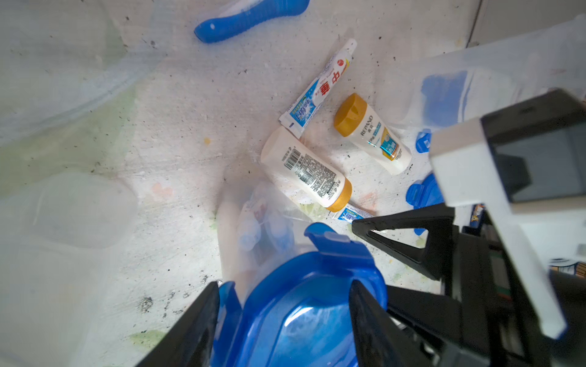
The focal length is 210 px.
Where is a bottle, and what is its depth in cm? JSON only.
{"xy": [359, 124], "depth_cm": 22.6}
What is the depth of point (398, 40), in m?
0.246
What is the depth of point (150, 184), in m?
0.184
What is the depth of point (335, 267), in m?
0.088
